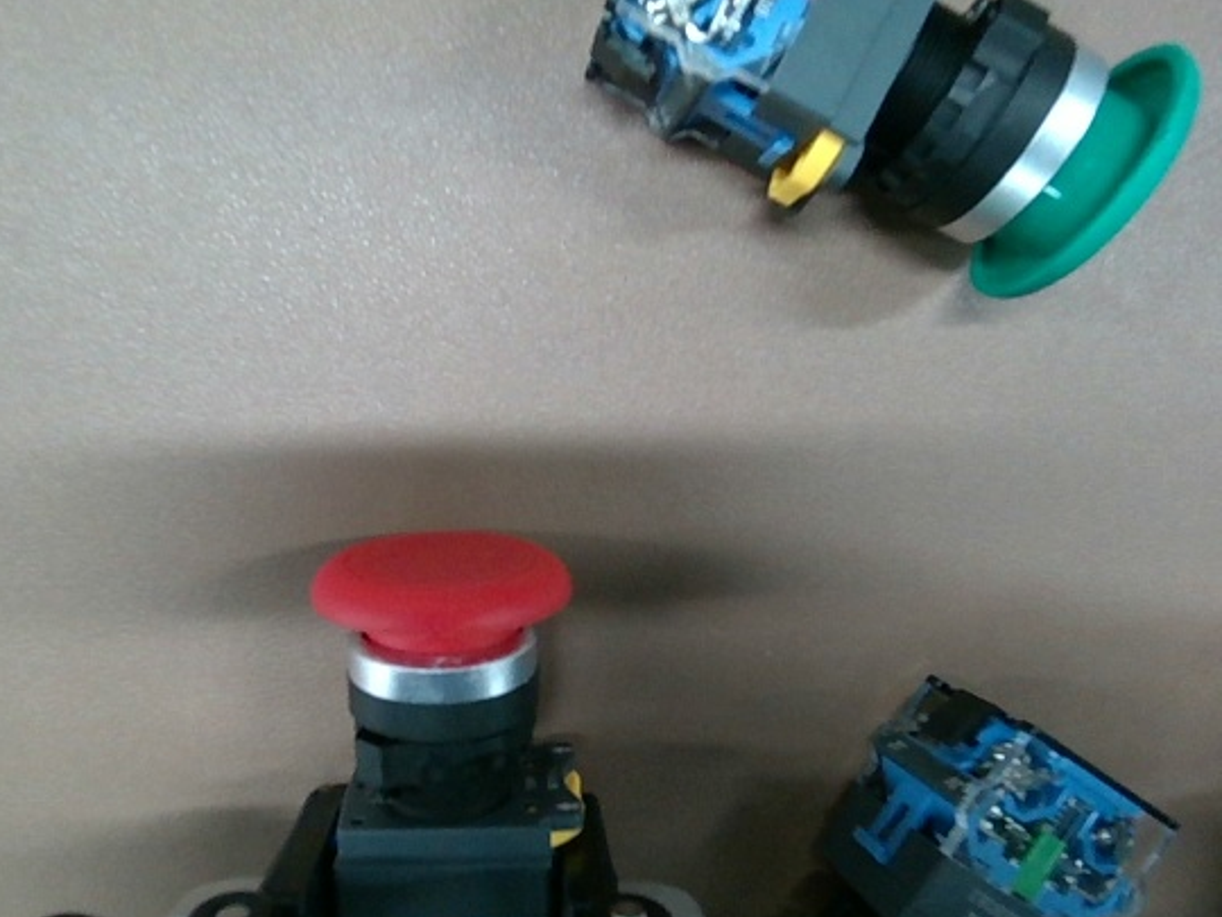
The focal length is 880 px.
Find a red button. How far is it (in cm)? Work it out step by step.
Pixel: (449, 598)
Opposite edges: (313, 597), (569, 597)
Apparent size = 569 - 313 = 256 px
True size: about 3.8 cm
Depth = focal length * true size / apparent size = 880 * 3.8 / 256 = 13.1 cm
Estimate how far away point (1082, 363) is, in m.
0.156
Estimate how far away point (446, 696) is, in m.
0.124
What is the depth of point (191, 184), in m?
0.138
